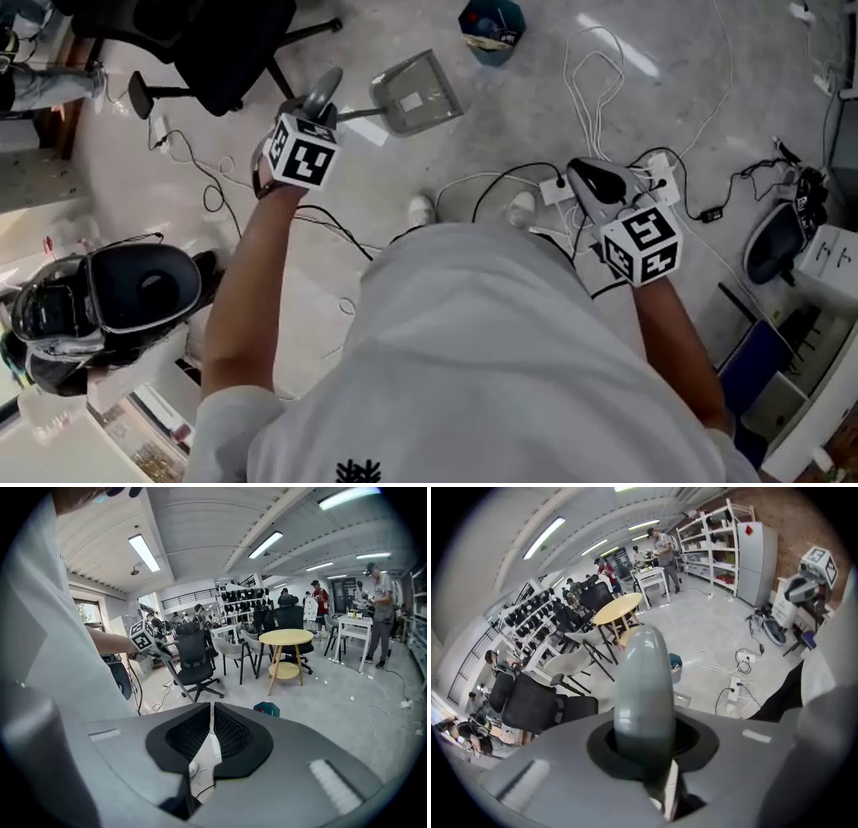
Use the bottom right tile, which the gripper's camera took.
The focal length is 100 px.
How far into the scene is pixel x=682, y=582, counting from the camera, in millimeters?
2828 millimeters
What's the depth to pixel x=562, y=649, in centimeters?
239.8 centimeters
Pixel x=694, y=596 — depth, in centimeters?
202.5 centimeters
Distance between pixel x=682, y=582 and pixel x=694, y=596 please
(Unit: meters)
1.342 meters
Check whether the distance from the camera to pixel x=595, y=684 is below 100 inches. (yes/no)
yes
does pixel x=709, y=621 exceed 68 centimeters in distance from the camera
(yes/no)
yes
